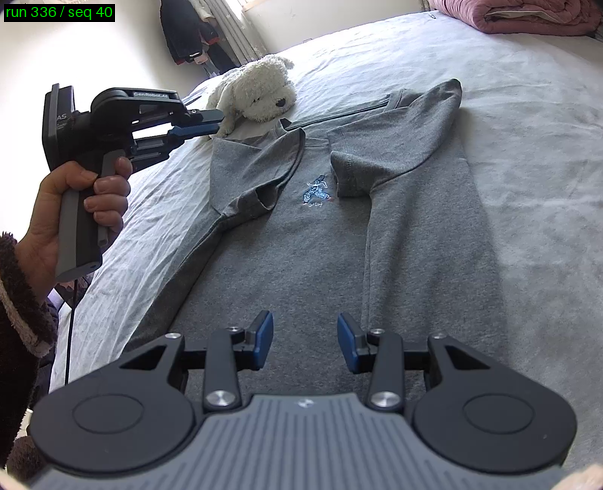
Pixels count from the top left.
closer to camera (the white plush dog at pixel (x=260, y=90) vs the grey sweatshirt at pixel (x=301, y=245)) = the grey sweatshirt
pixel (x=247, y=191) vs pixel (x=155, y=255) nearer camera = pixel (x=247, y=191)
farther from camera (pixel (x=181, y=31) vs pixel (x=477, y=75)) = pixel (x=181, y=31)
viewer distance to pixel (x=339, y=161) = 24.1 cm
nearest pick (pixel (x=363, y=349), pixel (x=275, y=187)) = pixel (x=363, y=349)
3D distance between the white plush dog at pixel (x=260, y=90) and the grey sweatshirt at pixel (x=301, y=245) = 37.4 cm
